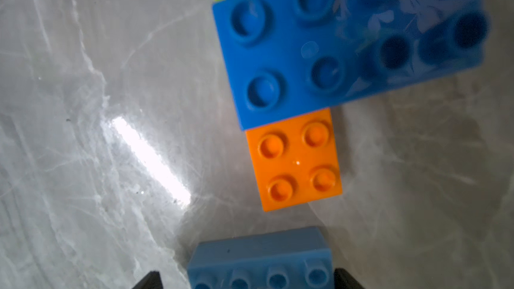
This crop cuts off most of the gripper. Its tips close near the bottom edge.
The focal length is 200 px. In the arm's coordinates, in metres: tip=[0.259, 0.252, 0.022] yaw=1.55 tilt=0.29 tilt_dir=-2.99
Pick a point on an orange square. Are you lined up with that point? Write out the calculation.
Orange square: at (294, 160)
Going straight down, the gripper lands at: (243, 283)
Gap right in the picture ≈ 0.020 m
Gap up in the picture ≈ 0.056 m
Picture right, in the arm's axes = (cos(yaw), sin(yaw)) = (cos(1.55), sin(1.55)) = (0.021, 1.000)
Picture up, in the arm's axes = (-sin(yaw), cos(yaw)) = (-1.000, 0.021)
Move = gap right × picture right + gap up × picture up = 0.020 × (0.021, 1.000) + 0.056 × (-1.000, 0.021) = (-0.056, 0.021) m
Goal = tip + move = (0.259, 0.252) + (-0.056, 0.021) = (0.203, 0.273) m
Distance to move = √((-0.056)² + 0.021²) = 0.060 m
Lined up (within 0.02 m)? 0.060 ≥ 0.02, so no
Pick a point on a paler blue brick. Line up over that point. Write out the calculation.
Paler blue brick: at (262, 288)
Going straight down, the gripper lands at: (243, 283)
Gap right in the picture ≈ 0.009 m
Gap up in the picture ≈ 0.004 m
Picture right, in the arm's axes = (cos(yaw), sin(yaw)) = (cos(1.55), sin(1.55)) = (0.021, 1.000)
Picture up, in the arm's axes = (-sin(yaw), cos(yaw)) = (-1.000, 0.021)
Move = gap right × picture right + gap up × picture up = 0.009 × (0.021, 1.000) + 0.004 × (-1.000, 0.021) = (-0.004, 0.009) m
Goal = tip + move = (0.259, 0.252) + (-0.004, 0.009) = (0.255, 0.261) m
Distance to move = √((-0.004)² + 0.009²) = 0.010 m
Lined up to begin with (within 0.02 m)? 0.010 < 0.02, so yes
